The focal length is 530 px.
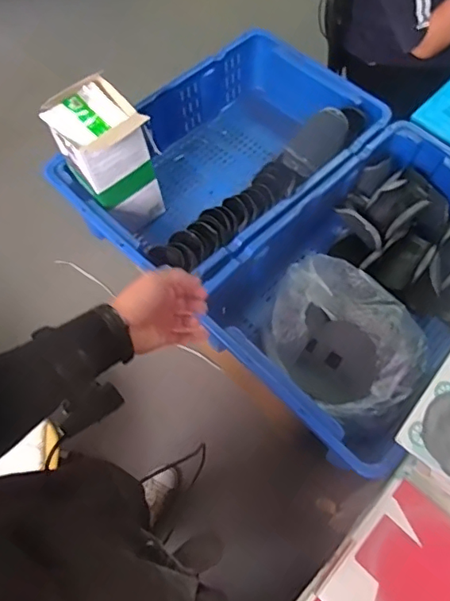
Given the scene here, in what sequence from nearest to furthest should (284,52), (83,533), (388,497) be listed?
(83,533)
(388,497)
(284,52)

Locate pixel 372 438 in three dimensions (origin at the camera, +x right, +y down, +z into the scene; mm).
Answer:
(281, 261, 1032)

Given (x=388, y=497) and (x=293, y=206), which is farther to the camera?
(x=293, y=206)

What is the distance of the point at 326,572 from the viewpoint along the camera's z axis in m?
0.782

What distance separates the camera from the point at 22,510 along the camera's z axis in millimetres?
545

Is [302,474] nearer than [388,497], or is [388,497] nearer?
[388,497]

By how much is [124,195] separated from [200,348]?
658 mm

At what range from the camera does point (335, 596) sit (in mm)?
762

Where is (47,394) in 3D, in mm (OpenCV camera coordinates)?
(-179, 94, 546)

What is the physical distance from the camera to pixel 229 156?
53.44 inches

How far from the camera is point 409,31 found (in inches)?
54.98

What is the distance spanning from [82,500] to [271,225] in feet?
2.064

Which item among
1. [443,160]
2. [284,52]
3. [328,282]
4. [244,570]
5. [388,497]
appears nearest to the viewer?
[388,497]

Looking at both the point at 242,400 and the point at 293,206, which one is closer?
the point at 293,206

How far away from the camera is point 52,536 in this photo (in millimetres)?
520

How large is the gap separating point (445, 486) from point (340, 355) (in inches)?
11.66

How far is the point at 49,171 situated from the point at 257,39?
641mm

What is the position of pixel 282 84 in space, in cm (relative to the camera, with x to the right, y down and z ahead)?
(15.4, -58.3, 140.5)

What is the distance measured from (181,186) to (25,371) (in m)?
0.835

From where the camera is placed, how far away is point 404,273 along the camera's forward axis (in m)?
1.123

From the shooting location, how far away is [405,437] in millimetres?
859

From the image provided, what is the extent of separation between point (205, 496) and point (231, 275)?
938 millimetres

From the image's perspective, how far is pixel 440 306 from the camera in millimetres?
1157
